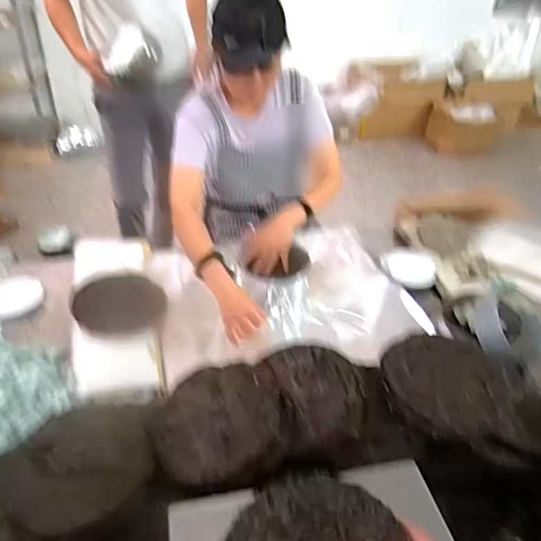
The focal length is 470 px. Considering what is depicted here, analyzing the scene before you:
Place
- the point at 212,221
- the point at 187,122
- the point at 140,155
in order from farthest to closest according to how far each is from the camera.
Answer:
the point at 140,155 > the point at 212,221 > the point at 187,122

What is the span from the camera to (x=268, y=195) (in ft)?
4.485

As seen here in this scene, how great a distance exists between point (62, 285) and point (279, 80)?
751mm

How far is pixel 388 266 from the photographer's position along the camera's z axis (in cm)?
131.8

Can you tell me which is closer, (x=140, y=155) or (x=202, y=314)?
(x=202, y=314)

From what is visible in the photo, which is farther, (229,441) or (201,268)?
(201,268)

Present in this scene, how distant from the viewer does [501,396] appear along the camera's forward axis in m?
0.763

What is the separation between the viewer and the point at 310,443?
70.8cm

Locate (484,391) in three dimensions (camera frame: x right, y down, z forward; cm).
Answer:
(34.5, 19.5, 76.6)

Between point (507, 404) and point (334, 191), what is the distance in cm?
73.7

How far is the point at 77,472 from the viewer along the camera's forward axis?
2.247 feet

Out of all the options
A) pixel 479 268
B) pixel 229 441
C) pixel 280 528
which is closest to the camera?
pixel 280 528

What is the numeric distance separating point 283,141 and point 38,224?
1.866 meters

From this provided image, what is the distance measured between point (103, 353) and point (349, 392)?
562 millimetres

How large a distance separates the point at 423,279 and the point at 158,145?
46.13 inches

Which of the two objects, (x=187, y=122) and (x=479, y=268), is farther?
(x=479, y=268)

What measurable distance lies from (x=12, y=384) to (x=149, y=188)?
3.981ft

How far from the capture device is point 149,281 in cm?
111.4

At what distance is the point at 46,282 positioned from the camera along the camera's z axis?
3.900ft

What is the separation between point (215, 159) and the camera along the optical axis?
1235 millimetres

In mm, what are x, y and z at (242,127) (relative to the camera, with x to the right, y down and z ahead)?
(-72, -367, 1219)

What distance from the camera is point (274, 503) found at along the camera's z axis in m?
0.556

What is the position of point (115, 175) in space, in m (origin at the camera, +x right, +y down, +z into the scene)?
(-0.596, -0.365, 1.832)
